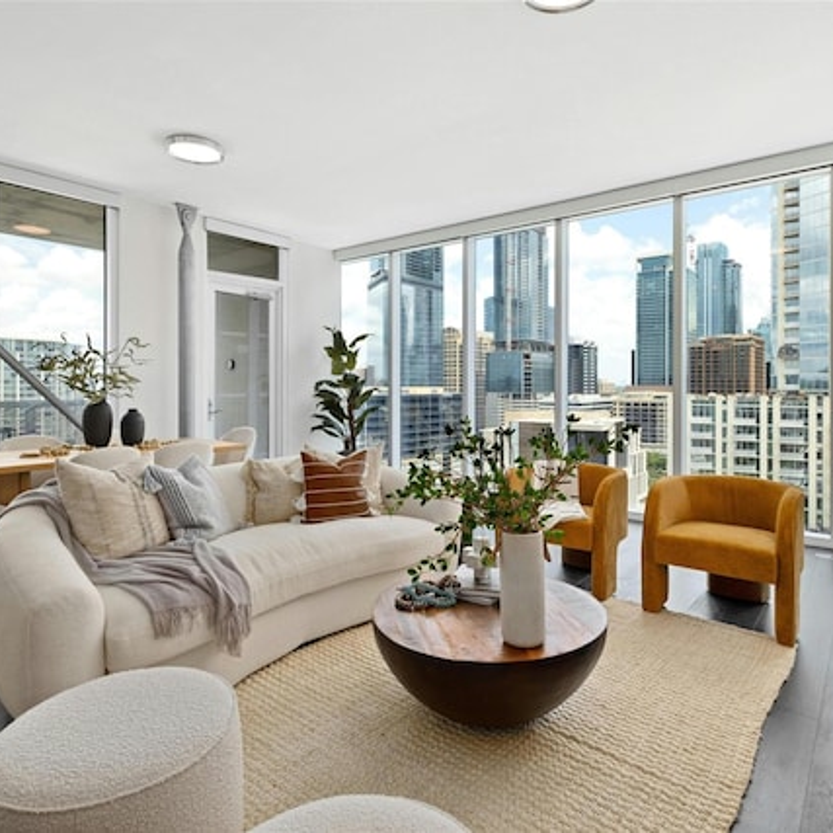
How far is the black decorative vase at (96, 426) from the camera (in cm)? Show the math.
Opposite edges: (100, 399), (100, 448)
True span ≈ 30.0 cm
Apparent span = 448 − 399 = 49 px
Focal length ≈ 600 px
Depth = focal length × true span ÷ apparent span = 600 × 30.0 ÷ 49 = 367.3 cm
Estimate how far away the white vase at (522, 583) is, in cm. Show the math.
Opposite edges: (522, 533), (521, 649)
True span ≈ 36.1 cm
Apparent span = √((522 − 521)² + (649 − 533)²) = 116 px
Depth = focal length × true span ÷ apparent span = 600 × 36.1 ÷ 116 = 186.7 cm
